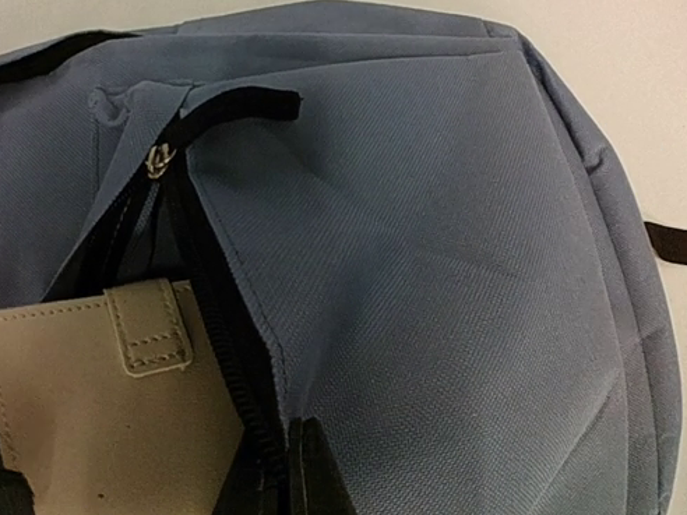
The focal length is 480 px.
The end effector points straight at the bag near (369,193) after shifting 23 mm to the right and 17 mm up.
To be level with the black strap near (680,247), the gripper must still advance 150 mm.
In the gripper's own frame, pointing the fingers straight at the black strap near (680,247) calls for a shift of 263 mm to the right and 59 mm down.
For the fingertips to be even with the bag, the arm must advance 81 mm.
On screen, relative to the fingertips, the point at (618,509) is lower.
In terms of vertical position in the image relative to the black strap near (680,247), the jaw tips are further down.
